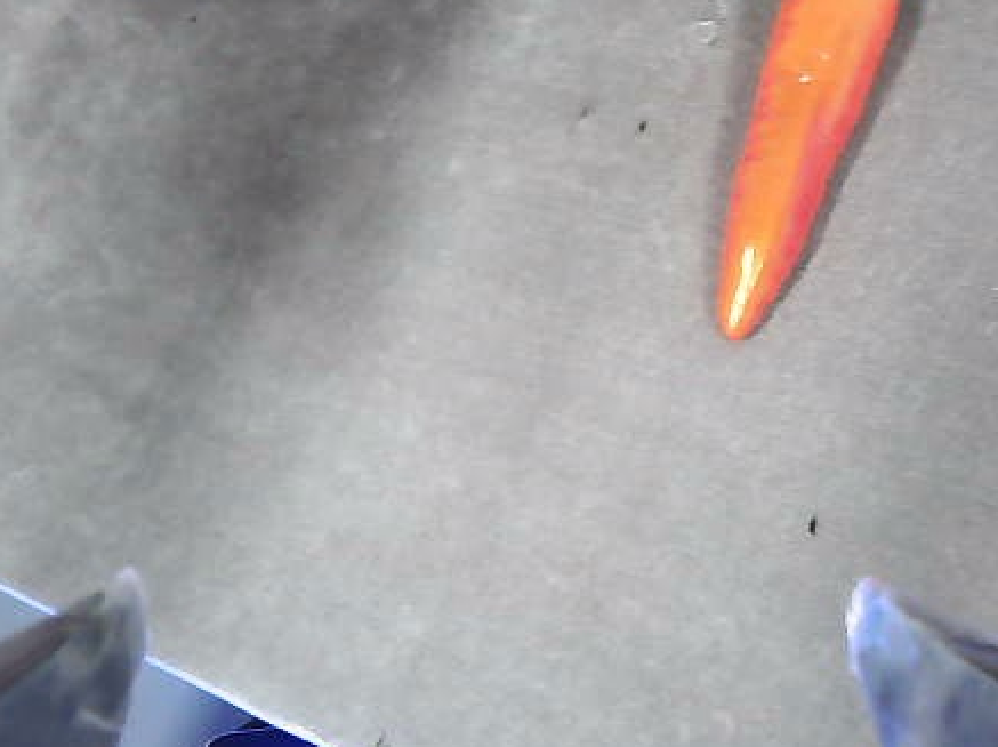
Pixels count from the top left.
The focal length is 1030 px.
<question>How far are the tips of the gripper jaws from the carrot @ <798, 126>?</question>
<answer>Roughly 26.2cm</answer>
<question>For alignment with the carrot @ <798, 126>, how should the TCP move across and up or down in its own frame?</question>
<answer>Right: 9.8cm and up: 3.6cm</answer>
